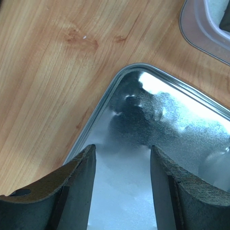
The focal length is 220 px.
Sideways distance, fingertips to the silver tray @ (210, 133)?
a: right by 2.7in
b: left by 2.7in
a

How deep is the silver tray @ (210, 133) relative to the fingertips, in the gripper's pointing direction?
1.1in.

